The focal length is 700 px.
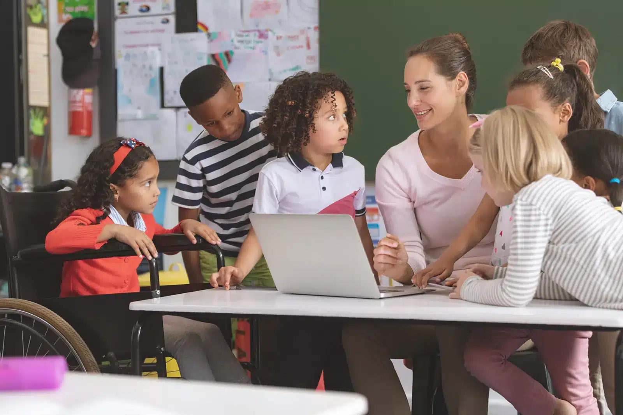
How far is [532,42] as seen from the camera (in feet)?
7.72

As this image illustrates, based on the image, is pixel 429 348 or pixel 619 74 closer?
pixel 429 348

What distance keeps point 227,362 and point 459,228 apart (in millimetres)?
721

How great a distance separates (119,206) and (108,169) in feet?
0.40

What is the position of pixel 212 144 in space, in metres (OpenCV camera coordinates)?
(-0.33, -0.21, 2.35)

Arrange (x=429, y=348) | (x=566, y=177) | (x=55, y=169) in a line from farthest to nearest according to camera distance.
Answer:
1. (x=55, y=169)
2. (x=429, y=348)
3. (x=566, y=177)

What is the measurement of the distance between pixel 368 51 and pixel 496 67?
0.57 meters

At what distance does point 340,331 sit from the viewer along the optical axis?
1.68 meters

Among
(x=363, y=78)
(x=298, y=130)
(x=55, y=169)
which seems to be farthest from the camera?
(x=55, y=169)

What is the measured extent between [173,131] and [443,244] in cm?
199

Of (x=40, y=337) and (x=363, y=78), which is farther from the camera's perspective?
(x=363, y=78)

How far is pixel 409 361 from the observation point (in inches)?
77.1

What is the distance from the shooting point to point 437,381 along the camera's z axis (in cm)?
170

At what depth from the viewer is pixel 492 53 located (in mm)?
2961

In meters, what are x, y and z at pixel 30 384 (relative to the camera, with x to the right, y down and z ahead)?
(-0.26, 0.16, 0.65)

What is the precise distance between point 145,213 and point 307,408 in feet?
5.39

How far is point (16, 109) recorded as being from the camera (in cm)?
375

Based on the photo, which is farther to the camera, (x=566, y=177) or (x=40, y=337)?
(x=40, y=337)

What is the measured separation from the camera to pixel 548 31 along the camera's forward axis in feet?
7.64

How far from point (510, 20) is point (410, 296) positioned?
1.84 metres

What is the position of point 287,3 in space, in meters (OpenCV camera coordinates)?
(-0.12, -0.97, 3.30)

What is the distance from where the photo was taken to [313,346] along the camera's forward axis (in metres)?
1.67

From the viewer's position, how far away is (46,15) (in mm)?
3748
